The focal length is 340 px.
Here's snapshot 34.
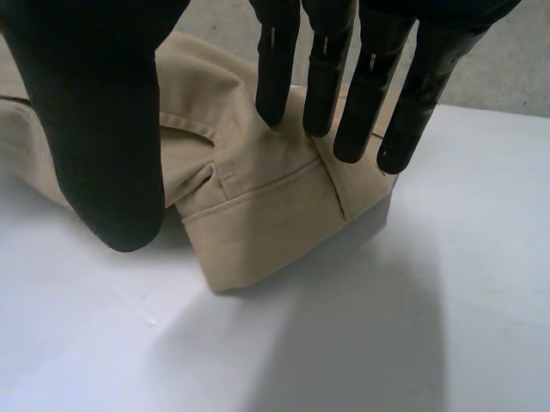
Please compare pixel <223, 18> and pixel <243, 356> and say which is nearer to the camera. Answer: pixel <243, 356>
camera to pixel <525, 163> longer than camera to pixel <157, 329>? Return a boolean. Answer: True
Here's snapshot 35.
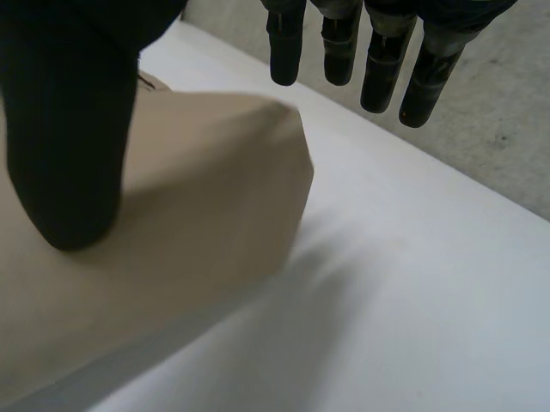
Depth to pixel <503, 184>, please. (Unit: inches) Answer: 21.4
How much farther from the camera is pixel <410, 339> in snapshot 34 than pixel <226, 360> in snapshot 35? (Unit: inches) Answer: 2.1
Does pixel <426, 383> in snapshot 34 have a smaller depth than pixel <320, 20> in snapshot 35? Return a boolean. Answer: True
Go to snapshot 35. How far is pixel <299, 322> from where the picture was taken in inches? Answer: 9.4
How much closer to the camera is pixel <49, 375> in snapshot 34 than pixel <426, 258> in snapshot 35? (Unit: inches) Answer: 3.2
